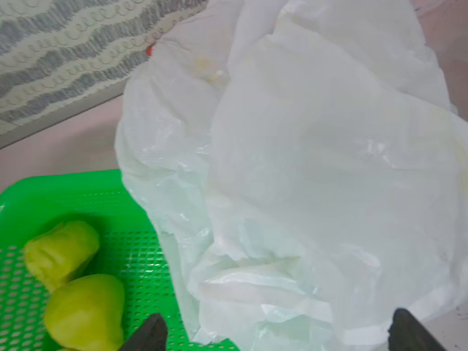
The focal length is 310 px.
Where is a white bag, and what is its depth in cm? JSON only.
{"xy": [315, 148], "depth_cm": 18.1}
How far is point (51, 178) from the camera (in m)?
0.32
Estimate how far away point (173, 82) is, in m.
0.28
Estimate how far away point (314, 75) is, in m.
0.20
